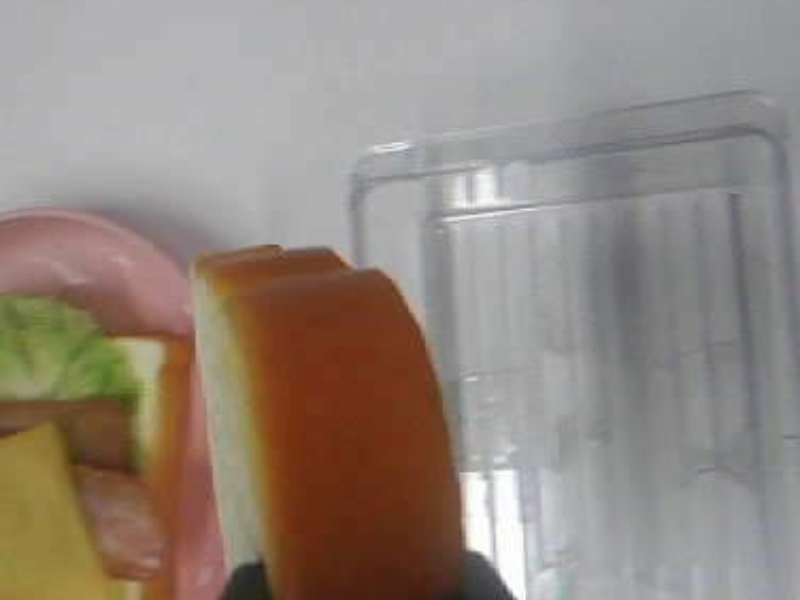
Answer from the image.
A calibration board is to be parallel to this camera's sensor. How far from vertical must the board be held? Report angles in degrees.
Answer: Approx. 69°
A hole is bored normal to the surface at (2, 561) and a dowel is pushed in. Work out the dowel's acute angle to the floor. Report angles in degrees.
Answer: Approx. 78°
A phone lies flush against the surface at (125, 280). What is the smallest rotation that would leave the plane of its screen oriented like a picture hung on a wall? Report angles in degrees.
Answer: Approx. 74°
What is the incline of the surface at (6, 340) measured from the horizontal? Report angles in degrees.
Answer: Approx. 8°
